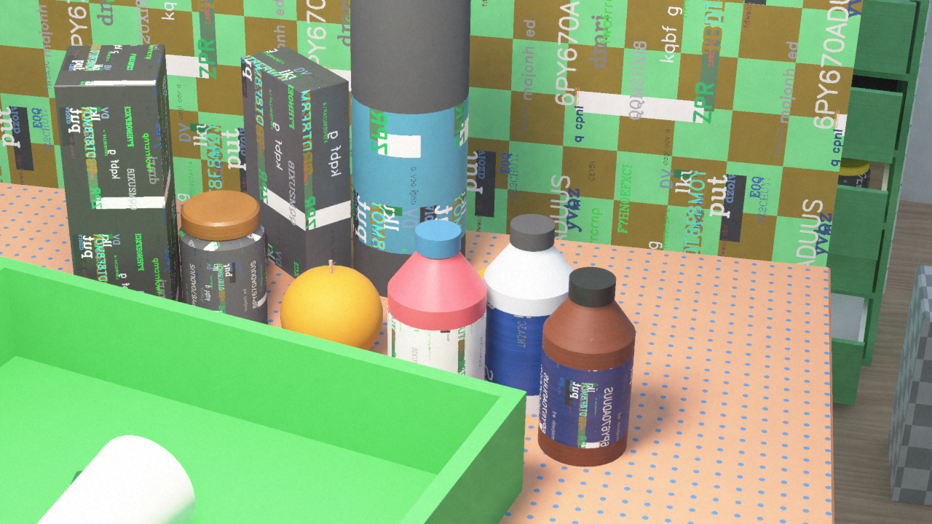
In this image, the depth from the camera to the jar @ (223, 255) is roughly 4 feet.
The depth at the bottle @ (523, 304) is 4 feet.
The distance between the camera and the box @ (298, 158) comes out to 4 feet.
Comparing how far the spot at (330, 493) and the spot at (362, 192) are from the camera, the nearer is the spot at (330, 493).
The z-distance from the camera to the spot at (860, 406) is 9 feet.
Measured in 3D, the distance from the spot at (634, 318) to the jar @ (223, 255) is 1 foot.
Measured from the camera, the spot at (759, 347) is 4 feet away.
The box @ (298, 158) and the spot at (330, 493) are 1 foot apart.
